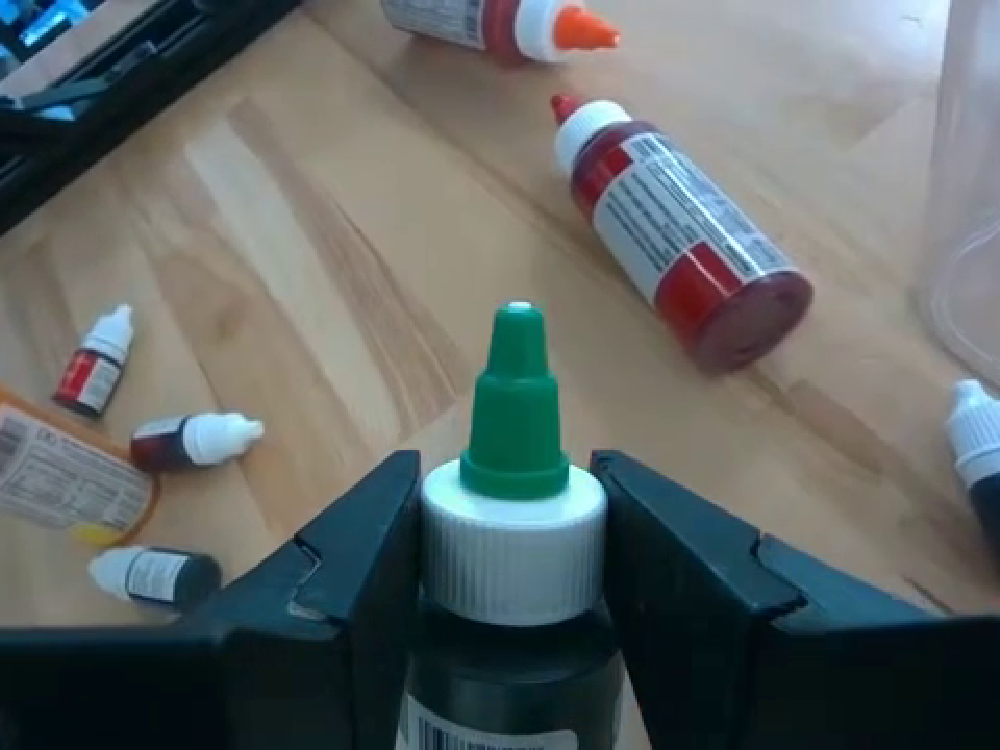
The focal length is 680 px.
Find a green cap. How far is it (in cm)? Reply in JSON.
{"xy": [515, 465], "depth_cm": 8.9}
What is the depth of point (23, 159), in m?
0.369
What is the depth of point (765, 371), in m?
0.189
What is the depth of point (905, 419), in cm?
17.0
